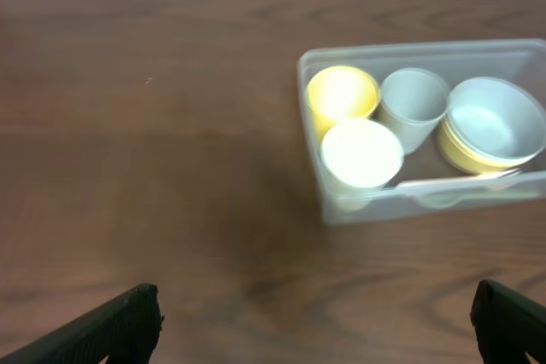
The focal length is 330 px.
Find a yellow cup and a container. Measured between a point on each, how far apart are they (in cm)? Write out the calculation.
Yellow cup: at (342, 87), depth ~ 38.3 cm
Container: at (430, 188), depth ~ 29.6 cm
Offset in the image plane ~ 13.6 cm
Depth offset = 38.3 - 29.6 = 8.7 cm
Total distance = sqrt(offset in the image plane**2 + depth offset**2) = sqrt(13.6**2 + 8.7**2) = 16.1 cm
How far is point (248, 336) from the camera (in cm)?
31.6
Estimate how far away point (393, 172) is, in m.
0.31
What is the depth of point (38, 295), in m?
0.32
